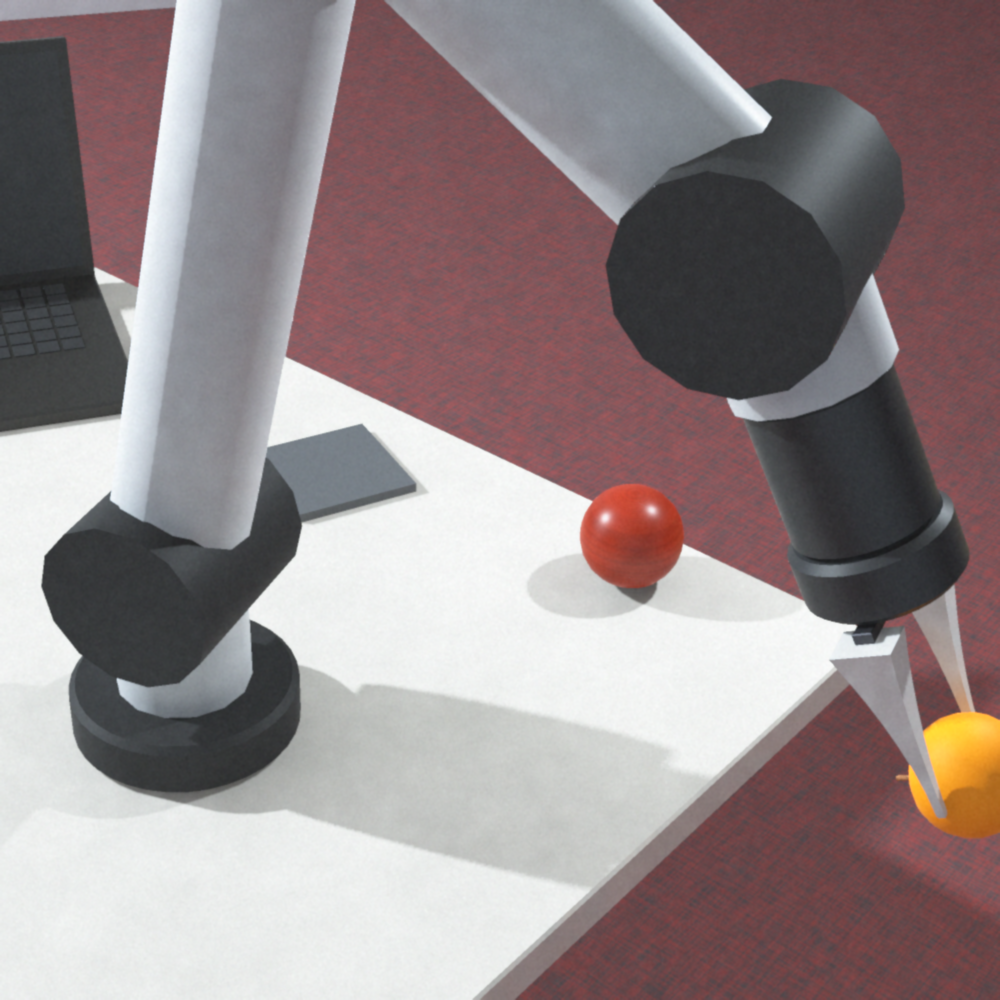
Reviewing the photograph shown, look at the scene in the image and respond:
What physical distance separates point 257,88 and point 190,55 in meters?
0.034

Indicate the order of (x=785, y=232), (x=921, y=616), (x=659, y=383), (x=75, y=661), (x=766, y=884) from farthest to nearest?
(x=659, y=383) → (x=766, y=884) → (x=75, y=661) → (x=921, y=616) → (x=785, y=232)

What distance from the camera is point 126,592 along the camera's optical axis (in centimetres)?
99.7

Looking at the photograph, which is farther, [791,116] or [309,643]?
[309,643]

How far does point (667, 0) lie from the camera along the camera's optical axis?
4.708m

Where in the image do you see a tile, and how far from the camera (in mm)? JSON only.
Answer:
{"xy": [339, 471], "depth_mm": 1332}

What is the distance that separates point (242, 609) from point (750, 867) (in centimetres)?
129.0

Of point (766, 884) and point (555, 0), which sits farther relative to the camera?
point (766, 884)

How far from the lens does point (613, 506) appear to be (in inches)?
47.43

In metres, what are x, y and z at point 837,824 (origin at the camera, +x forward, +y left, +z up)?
(2.254, -0.408, -0.393)

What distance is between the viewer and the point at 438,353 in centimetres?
317.6

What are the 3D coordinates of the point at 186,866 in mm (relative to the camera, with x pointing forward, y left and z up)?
(1016, 171, -200)

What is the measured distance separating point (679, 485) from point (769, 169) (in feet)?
6.979

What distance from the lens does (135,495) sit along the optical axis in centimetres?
98.3

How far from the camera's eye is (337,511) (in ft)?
4.268

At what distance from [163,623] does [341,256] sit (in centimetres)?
252.5

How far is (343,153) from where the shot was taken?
151.80 inches

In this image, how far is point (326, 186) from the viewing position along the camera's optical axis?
3719 millimetres
